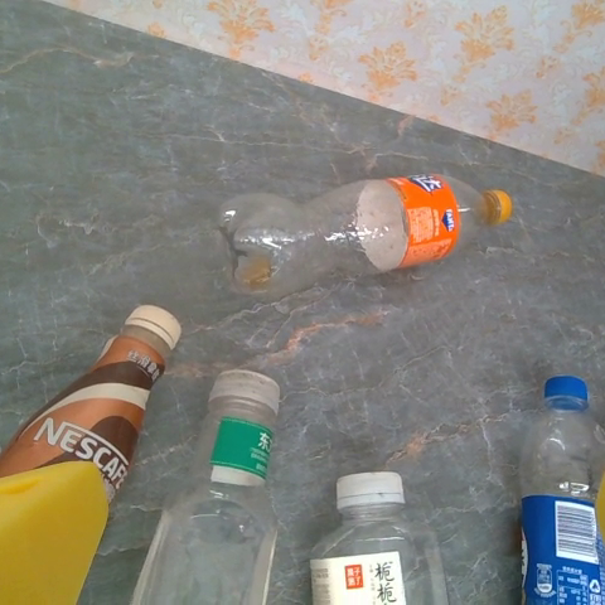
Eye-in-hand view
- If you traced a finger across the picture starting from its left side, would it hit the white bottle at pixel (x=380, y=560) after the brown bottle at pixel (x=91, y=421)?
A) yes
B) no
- A
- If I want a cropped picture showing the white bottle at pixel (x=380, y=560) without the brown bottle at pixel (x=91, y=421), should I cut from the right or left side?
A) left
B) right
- A
